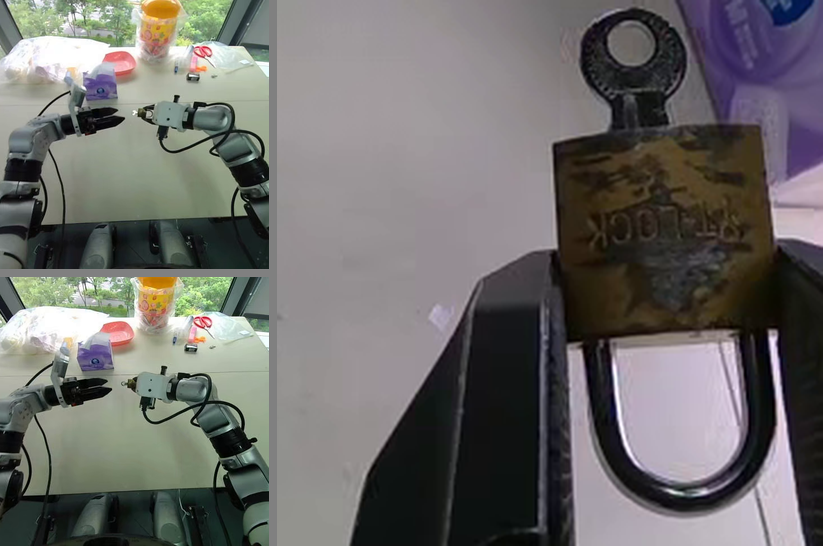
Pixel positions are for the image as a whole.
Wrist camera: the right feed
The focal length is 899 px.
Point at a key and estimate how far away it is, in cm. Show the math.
Position in the image: (629, 66)
Edge pixels: (585, 81), (687, 57)
Apparent size = √((687 − 585)² + (81 − 57)²) = 105 px
True size ≈ 1.4 cm
Distance = focal length × true size ÷ apparent size = 899 × 1.4 ÷ 105 = 12.0 cm
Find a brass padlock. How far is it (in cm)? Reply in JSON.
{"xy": [662, 234], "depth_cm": 9.7}
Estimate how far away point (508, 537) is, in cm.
6.1
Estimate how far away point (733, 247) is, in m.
0.096
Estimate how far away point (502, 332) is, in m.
0.078
